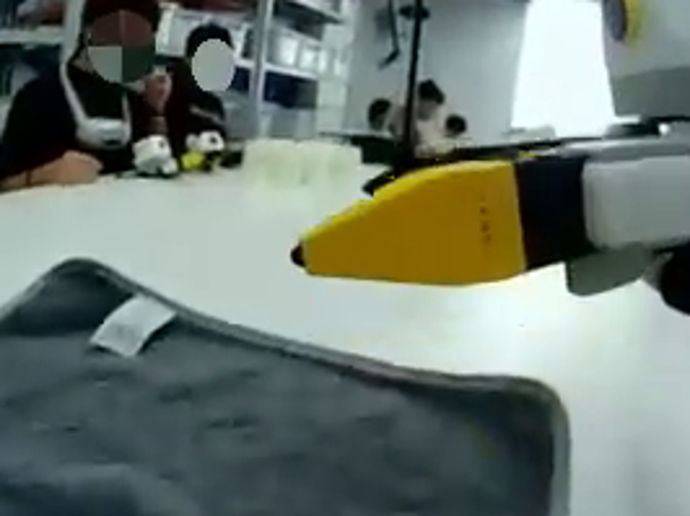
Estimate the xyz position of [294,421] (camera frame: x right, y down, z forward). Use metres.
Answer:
(-0.023, 0.074, 0.242)

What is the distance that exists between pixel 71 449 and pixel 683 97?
0.866 ft

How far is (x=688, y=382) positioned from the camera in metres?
0.35

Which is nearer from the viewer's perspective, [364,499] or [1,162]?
[364,499]

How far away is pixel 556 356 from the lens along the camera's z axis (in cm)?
36.8

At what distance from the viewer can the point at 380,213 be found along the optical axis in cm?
11.7

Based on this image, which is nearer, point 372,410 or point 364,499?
point 364,499

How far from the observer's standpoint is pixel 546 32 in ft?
17.79

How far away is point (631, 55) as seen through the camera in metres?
0.17

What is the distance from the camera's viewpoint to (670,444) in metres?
0.26

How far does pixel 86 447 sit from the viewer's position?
20.3 centimetres

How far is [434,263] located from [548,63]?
6.15 meters

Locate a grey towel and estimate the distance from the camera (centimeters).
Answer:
[172,496], 18.2 centimeters

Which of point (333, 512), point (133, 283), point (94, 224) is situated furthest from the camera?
point (94, 224)

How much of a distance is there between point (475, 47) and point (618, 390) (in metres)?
6.08

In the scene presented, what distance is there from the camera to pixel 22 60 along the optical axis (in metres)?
2.46

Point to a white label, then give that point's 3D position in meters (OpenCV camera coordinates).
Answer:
(136,322), at (-0.125, 0.035, 0.312)

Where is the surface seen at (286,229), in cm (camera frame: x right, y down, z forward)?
(-7.3, -3.7, 69.1)

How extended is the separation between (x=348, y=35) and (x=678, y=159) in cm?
526.2
